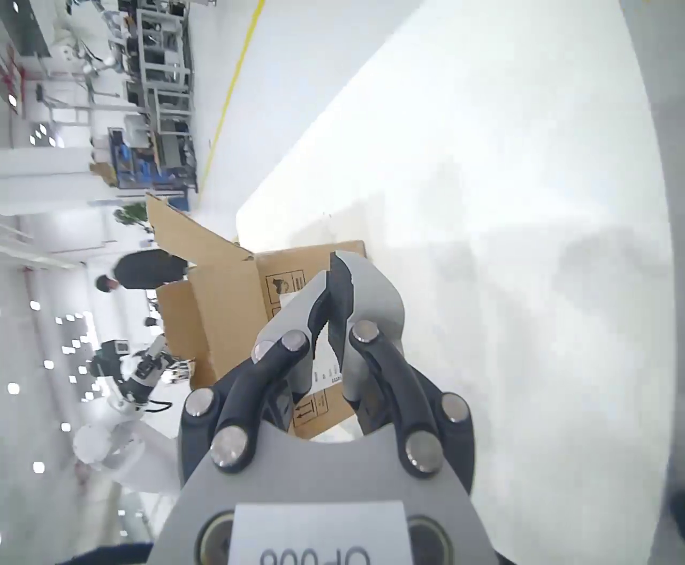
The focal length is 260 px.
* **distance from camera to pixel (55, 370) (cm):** 538.7
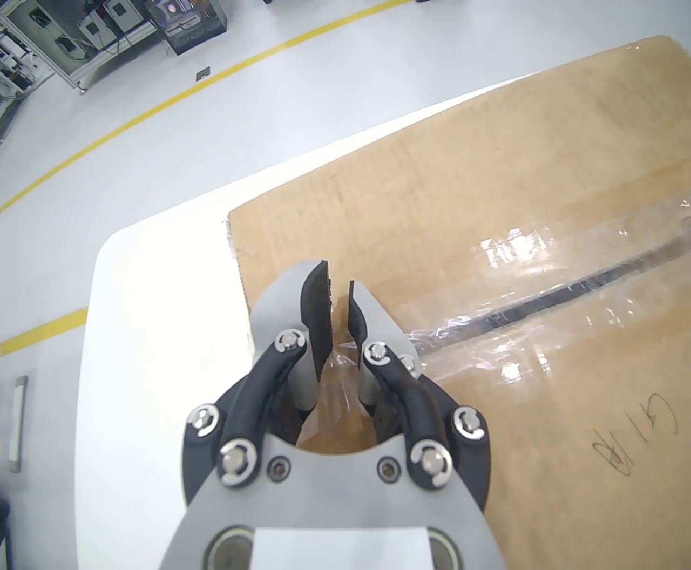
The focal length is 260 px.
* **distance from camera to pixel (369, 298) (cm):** 11.5
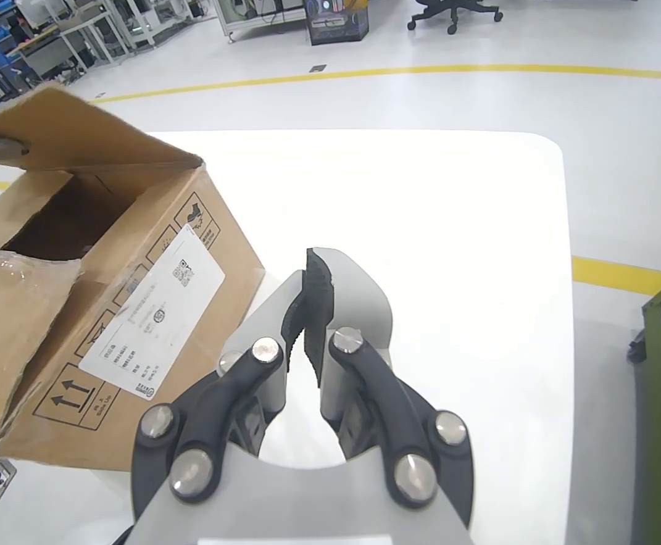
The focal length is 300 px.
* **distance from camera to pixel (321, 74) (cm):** 219.1
